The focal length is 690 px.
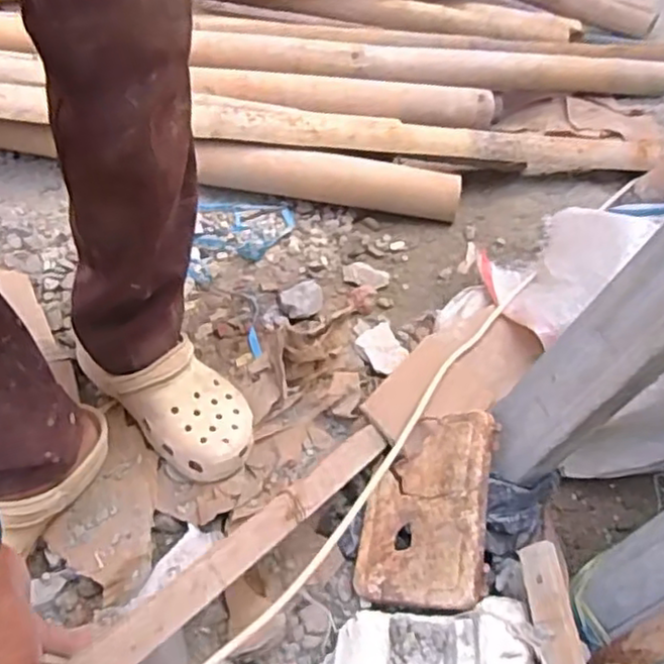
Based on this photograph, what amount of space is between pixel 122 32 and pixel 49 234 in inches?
21.10

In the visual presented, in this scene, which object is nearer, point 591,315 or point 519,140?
point 591,315

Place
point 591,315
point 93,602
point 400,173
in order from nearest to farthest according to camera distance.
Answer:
point 591,315, point 93,602, point 400,173

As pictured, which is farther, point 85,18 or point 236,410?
point 236,410

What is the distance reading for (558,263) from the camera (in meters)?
0.865

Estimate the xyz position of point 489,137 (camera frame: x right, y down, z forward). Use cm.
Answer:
(23.6, -28.7, 104.1)

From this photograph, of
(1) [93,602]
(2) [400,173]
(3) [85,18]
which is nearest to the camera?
(3) [85,18]

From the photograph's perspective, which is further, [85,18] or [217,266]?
[217,266]

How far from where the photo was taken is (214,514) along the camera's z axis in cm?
70.1

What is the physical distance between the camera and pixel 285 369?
31.53 inches

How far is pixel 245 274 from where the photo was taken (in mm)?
944

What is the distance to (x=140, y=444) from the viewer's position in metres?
0.750

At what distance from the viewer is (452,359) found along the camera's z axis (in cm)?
77.9

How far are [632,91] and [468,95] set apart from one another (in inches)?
12.90

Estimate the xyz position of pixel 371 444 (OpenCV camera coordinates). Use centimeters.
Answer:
(4.1, 11.6, 69.8)

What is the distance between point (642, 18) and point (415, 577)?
132.2 cm

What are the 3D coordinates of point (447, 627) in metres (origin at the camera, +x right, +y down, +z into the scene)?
(0.100, 0.256, 0.583)

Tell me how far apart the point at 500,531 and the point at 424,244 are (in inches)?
19.11

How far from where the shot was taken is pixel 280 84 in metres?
1.133

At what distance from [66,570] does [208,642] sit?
0.158 m

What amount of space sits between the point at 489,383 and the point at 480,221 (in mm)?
334

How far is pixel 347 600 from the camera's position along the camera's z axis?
25.71 inches

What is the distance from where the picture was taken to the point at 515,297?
0.881 m
